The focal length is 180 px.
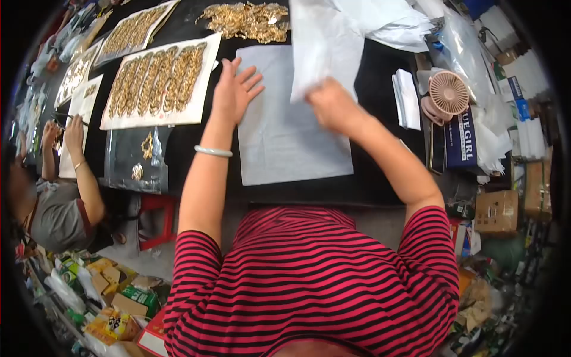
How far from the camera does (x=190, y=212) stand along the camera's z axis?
0.945 feet

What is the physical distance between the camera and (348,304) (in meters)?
0.157

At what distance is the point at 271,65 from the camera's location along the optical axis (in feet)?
1.297

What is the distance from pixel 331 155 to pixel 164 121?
0.414 m

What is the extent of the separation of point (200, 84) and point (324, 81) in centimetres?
29.6

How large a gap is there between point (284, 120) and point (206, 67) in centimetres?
24.5

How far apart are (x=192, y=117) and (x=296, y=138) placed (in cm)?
24.5

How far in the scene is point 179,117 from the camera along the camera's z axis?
0.366 metres

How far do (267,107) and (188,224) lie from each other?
0.293 m

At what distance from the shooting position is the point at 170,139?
0.369m

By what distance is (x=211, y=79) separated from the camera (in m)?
0.365

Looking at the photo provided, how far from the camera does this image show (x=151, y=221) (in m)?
0.986

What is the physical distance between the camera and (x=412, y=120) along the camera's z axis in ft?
1.307

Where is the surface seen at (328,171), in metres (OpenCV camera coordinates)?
(0.098, -0.017, 0.400)

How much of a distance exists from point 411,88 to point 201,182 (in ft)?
1.882

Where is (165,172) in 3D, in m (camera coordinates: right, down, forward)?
(-0.281, -0.015, 0.366)

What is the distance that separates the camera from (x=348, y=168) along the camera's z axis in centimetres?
40.4

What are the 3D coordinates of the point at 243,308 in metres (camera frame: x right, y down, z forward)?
(-0.047, 0.148, 0.168)
